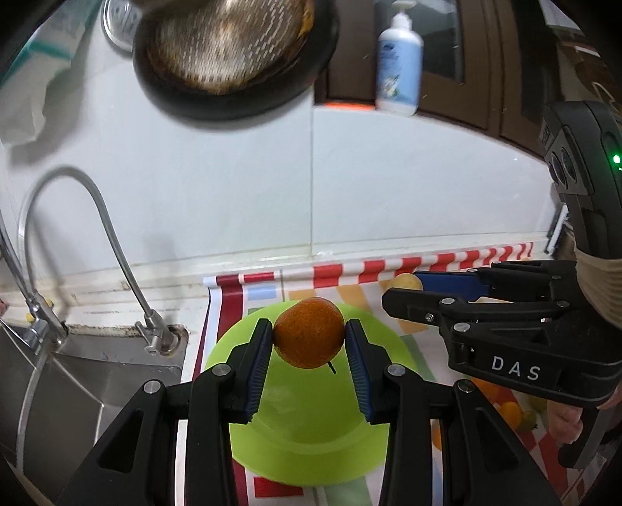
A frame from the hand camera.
1. Point to the green plate. If something is missing from the image, reply 'absent'.
[311, 436]
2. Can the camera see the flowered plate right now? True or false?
False.
3. Find the curved tap. Give the pixel, then the depth in centimetres. If something is missing from the image, reply 'absent'.
[104, 218], 16.2 cm
4. Now find how far the spot at [417, 347] is from the spot at [437, 252].
18.0 cm.
